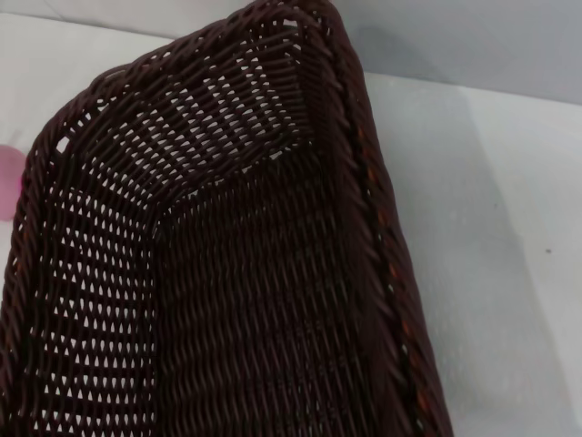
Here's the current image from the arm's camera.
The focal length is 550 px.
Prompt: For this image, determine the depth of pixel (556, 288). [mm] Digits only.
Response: 283

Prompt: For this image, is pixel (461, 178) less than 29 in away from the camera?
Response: yes

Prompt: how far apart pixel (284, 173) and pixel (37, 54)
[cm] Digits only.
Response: 41.5

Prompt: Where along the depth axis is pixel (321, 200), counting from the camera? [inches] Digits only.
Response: 14.1

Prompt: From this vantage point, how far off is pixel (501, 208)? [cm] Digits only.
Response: 31.2

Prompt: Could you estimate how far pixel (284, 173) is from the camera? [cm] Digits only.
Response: 38.3

